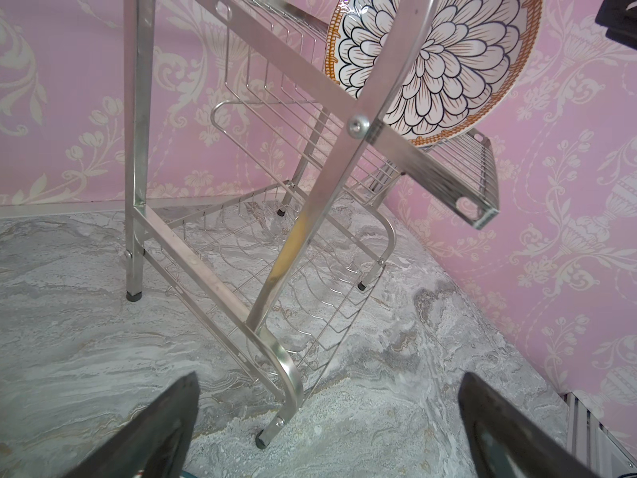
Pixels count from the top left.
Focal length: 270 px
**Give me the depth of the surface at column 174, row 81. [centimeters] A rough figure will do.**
Approximately 38 cm.

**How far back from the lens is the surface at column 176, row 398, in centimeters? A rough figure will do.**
Approximately 8 cm.

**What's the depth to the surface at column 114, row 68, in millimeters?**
Approximately 334 mm.

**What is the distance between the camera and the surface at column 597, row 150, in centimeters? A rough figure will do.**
Approximately 55 cm.

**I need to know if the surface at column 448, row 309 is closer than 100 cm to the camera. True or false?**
True.

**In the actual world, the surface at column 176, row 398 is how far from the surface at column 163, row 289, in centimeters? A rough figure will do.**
Approximately 34 cm.

